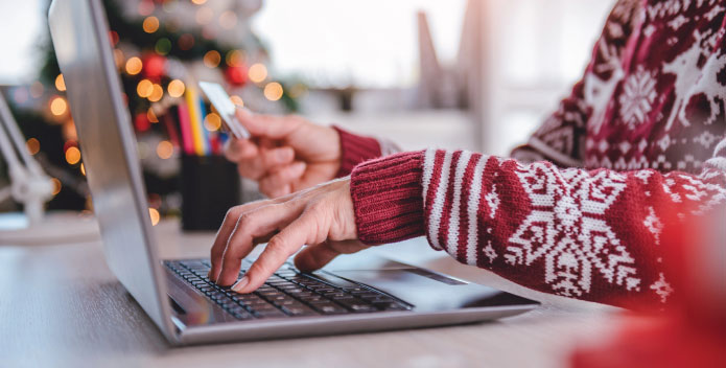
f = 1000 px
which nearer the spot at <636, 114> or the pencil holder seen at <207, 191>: The spot at <636, 114>.
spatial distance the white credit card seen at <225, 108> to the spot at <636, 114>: 43.2cm.
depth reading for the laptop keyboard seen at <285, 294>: 73.5cm.
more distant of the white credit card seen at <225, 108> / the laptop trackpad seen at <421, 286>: The white credit card.
